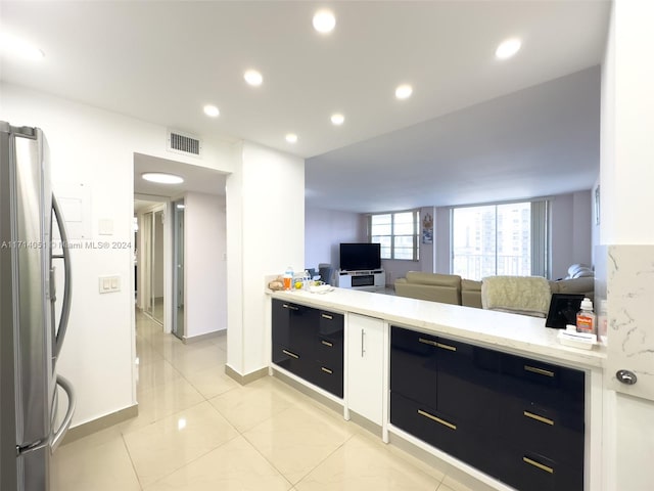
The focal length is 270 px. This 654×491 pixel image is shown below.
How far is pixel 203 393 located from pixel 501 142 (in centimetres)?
389

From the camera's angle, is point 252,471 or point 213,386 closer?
point 252,471

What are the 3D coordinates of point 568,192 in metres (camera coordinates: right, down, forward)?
(5.07, -1.10, 5.60)

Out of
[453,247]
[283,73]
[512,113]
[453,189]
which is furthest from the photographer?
[453,247]

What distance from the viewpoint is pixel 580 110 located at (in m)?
2.18

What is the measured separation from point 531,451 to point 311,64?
223 centimetres

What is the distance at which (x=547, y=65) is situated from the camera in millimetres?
1440

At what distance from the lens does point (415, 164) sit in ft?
12.1

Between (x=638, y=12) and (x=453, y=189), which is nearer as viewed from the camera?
(x=638, y=12)

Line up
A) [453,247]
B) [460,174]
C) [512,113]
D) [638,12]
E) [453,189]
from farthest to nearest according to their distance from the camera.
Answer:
[453,247] → [453,189] → [460,174] → [512,113] → [638,12]

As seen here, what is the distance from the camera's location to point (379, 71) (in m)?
1.49

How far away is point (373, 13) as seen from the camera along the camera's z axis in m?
1.12

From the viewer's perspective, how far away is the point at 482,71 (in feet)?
4.89

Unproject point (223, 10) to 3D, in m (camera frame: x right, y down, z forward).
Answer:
(-0.43, -0.98, 1.11)

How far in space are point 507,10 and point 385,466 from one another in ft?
7.85

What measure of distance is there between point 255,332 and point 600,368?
2.43 metres

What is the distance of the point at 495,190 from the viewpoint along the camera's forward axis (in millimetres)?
5359

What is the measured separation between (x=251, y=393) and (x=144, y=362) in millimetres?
1528

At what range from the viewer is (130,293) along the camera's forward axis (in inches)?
81.2

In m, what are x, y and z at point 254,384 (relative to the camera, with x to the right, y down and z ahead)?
(-0.70, 1.34, 2.58)

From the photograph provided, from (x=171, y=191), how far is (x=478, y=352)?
3.84m

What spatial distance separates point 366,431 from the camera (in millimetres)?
1913

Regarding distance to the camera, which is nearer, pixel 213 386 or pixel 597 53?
pixel 597 53
